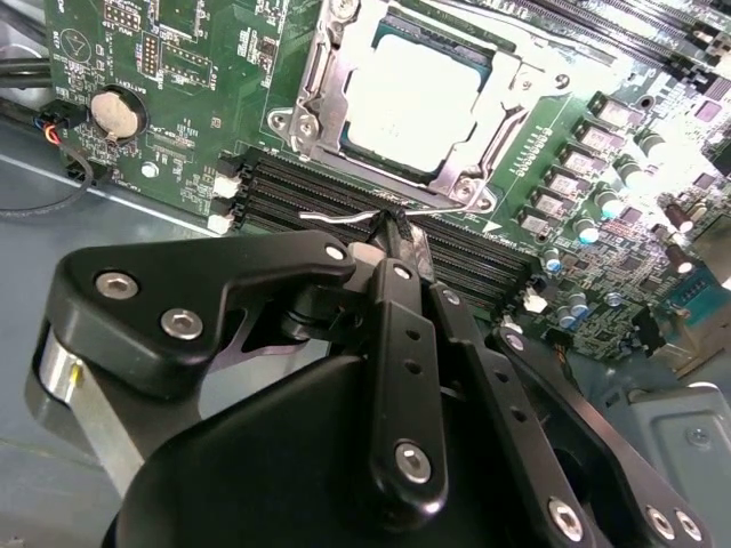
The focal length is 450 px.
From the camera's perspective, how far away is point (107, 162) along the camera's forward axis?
0.213 metres

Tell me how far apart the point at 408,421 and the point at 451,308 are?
54 millimetres

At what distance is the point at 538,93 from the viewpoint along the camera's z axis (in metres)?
0.165

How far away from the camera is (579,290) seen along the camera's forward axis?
222mm

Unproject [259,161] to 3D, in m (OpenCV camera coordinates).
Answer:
(-0.045, -0.047, 0.196)

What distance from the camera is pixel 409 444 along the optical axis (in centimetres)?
6.8

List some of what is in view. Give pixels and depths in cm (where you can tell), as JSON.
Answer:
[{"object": "thin wire lever", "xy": [340, 219]}, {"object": "silvery square cpu", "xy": [417, 97], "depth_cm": 16.7}]

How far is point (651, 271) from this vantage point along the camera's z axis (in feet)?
0.688

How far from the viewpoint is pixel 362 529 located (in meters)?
0.062

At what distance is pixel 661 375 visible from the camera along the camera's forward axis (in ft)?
0.710

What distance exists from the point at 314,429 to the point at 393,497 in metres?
0.018

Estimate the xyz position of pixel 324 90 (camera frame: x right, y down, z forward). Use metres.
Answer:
(-0.015, -0.068, 0.172)

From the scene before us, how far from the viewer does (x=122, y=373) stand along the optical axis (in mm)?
71

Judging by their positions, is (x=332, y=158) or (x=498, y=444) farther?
(x=332, y=158)

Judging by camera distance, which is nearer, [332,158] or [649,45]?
[649,45]

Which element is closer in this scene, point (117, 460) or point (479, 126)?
point (117, 460)

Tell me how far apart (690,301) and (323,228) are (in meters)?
0.176

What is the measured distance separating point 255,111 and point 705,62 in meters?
0.161
